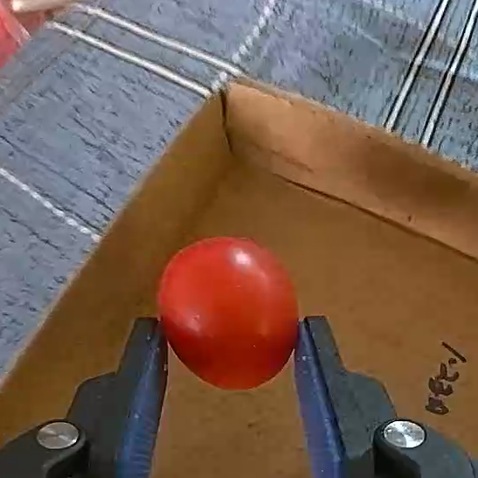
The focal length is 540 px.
What's the grasp width for the red tomato at column 228, row 313, in inches?
Answer:
1.2 in
From where this photo was taken, how far away is the red tomato at column 228, row 313, in inches?
Answer:
4.2 in
